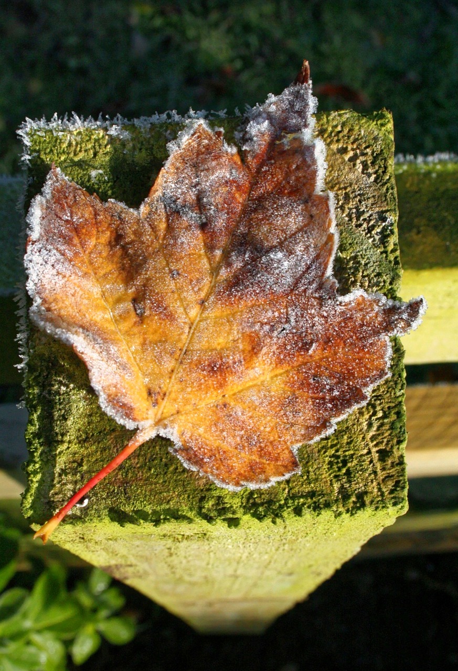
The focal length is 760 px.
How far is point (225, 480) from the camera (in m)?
0.19
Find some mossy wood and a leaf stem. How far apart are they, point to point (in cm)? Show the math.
Mossy wood: pixel (176, 502), depth ≈ 19.1 cm
Leaf stem: pixel (95, 479), depth ≈ 18.4 cm
Gap in the image plane ≈ 2.0 cm
Depth gap = 19.1 - 18.4 = 0.7 cm
Straight-line distance = √(gap in the image plane² + depth gap²) = √(2.0² + 0.7²) = 2.1 cm
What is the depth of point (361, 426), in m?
0.20
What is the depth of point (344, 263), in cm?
19.8
